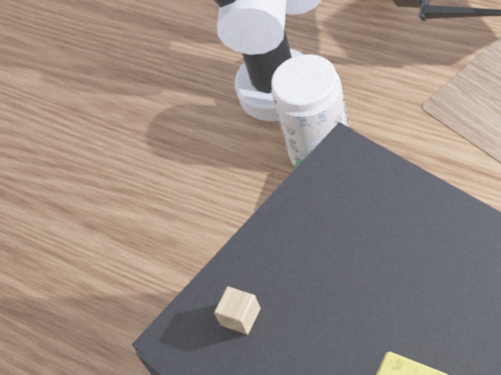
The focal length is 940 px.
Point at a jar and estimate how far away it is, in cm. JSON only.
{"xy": [307, 102], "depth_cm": 109.5}
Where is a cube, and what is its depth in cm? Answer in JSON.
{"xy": [237, 310], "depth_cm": 74.1}
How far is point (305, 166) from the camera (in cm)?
83.5
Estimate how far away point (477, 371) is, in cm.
69.9
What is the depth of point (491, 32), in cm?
128.8
